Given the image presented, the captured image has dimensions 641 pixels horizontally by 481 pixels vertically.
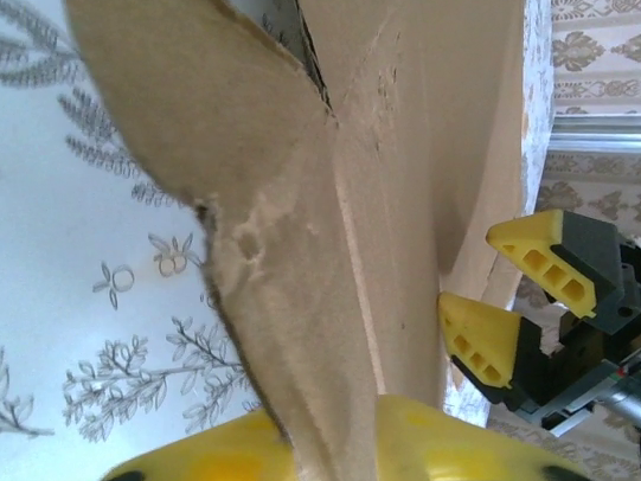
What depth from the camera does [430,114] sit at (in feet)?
0.814

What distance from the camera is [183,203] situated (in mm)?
118

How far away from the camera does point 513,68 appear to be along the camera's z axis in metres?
0.404

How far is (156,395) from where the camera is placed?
122 millimetres

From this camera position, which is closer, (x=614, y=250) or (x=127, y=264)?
(x=127, y=264)

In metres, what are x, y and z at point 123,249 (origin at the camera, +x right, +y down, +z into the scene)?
(-0.046, 0.002, 0.108)

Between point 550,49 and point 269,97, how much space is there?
57.0cm

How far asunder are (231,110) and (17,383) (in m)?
0.076

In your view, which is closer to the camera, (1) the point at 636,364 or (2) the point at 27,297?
(2) the point at 27,297

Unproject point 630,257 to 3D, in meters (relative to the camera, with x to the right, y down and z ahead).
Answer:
(0.165, 0.009, 0.238)

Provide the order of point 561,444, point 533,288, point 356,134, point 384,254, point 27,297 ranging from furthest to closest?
1. point 533,288
2. point 561,444
3. point 384,254
4. point 356,134
5. point 27,297

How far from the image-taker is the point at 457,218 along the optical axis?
31.3 centimetres

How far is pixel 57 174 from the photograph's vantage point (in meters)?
0.094

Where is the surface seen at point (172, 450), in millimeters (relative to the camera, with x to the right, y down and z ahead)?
(-23, 32, 71)

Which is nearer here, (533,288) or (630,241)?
(630,241)

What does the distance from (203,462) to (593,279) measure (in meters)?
0.202

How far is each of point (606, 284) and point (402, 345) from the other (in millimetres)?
98

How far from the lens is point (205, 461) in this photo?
7.1 centimetres

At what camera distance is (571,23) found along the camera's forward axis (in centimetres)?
56.6

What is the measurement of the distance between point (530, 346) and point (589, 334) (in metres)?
0.039

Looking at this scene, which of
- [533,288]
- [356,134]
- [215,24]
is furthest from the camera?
[533,288]

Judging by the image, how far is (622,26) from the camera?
548 mm
